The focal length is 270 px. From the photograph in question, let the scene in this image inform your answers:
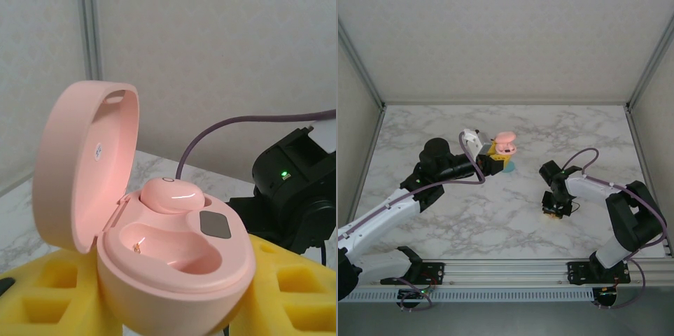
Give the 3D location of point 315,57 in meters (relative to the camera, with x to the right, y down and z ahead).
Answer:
(0.309, -0.233, 0.561)

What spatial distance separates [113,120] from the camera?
0.087 m

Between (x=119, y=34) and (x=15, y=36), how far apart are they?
259mm

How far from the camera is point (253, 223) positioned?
0.829ft

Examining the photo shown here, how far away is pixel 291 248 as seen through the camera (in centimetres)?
22.9

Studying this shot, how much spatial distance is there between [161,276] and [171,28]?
2.311 ft

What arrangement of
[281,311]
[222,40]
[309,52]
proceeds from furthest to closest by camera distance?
[222,40]
[309,52]
[281,311]

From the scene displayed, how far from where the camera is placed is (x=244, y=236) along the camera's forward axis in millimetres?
73

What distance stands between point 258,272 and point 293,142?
8.38 inches

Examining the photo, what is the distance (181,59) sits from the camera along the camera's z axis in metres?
0.686

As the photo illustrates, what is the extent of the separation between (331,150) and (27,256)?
482 millimetres

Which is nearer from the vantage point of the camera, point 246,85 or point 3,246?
point 3,246

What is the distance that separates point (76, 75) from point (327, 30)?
24.15 inches

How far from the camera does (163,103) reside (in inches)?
30.18

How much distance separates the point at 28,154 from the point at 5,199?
0.138 meters

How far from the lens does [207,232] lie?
0.072 metres

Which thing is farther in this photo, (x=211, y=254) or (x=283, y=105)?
(x=283, y=105)

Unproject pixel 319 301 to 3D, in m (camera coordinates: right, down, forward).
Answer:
(0.030, 0.027, 0.053)

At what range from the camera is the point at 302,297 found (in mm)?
55

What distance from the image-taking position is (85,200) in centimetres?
7.5

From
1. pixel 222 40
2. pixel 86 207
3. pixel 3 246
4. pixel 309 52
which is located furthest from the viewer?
pixel 222 40

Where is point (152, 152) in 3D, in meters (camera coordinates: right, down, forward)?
(-0.049, -0.047, 0.864)

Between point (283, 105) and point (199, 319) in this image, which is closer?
point (199, 319)
